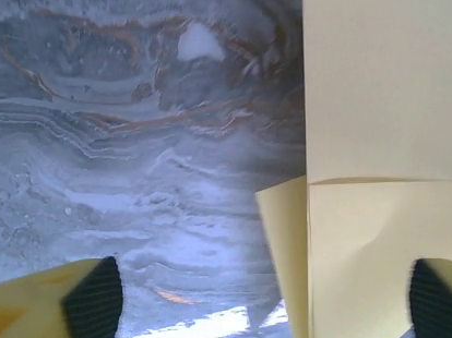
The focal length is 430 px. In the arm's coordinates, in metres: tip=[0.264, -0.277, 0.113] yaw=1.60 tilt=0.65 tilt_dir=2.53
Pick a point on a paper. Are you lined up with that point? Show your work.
Paper: pixel (439, 52)
Going straight down, the gripper lands at: (168, 215)
Offset right in the image ≈ 0.087 m
Offset up in the image ≈ 0.064 m
Image right, in the arm's axes = (cos(yaw), sin(yaw)) = (cos(1.60), sin(1.60)) = (-0.029, 1.000)
Image up, in the arm's axes = (-sin(yaw), cos(yaw)) = (-1.000, -0.029)
Move = offset right * image right + offset up * image up = 0.087 * (-0.029, 1.000) + 0.064 * (-1.000, -0.029) = (-0.067, 0.085) m
Goal = tip + move = (0.264, -0.277) + (-0.067, 0.085) = (0.197, -0.192) m
Length of the move = sqrt((-0.067)^2 + 0.085^2) = 0.108 m
Lined up (within 0.02 m)? 0.108 >= 0.02, so no
